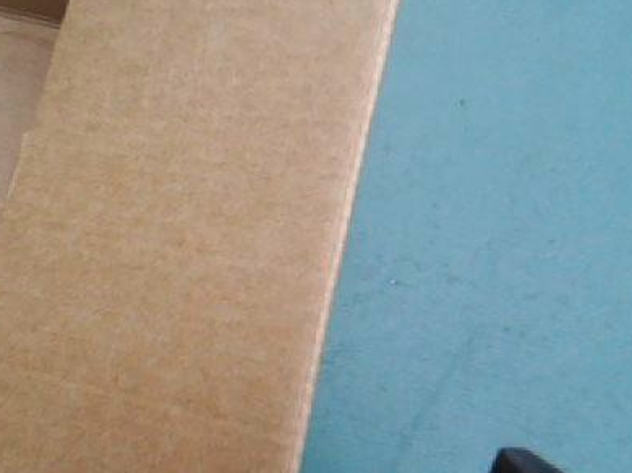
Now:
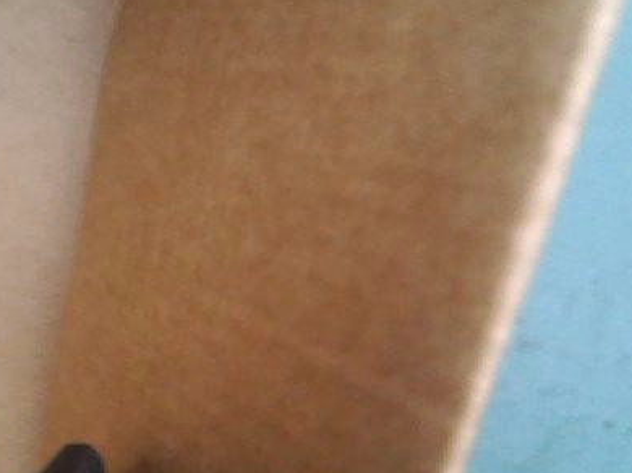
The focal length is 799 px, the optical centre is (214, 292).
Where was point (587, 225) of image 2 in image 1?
[491, 211]
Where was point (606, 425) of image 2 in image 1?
[512, 331]
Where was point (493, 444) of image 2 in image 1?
[442, 341]
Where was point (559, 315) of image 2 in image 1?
[478, 262]
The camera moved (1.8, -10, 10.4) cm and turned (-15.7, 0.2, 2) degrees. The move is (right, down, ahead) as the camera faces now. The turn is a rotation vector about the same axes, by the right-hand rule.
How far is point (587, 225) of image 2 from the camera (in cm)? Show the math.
Match in image 1: (491, 211)
Lens distortion: small
Without the rotation = (491, 211) rotated by (15.7, -0.2, -2) degrees = (500, -33)
Parallax in y = -33 - 225 = -258 px
Pixels from centre = -33 - 292 = -325 px
Depth = (focal length × move down - pixels from centre × move ahead) / parallax = (799 × (-10) - (-325) × 10.4) / (-258) = (-7990 - (-3380)) / (-258) = -4610 / (-258) = 17.9 cm
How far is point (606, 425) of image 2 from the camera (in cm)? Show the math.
Match in image 1: (512, 331)
Lens distortion: small
Without the rotation = (512, 331) rotated by (15.7, -0.2, -2) degrees = (514, 98)
Parallax in y = 98 - 425 = -327 px
Pixels from centre = 98 - 292 = -194 px
Depth = (focal length × move down - pixels from centre × move ahead) / parallax = (799 × (-10) - (-194) × 10.4) / (-327) = (-7990 - (-2017.6)) / (-327) = -5972.4 / (-327) = 18.3 cm
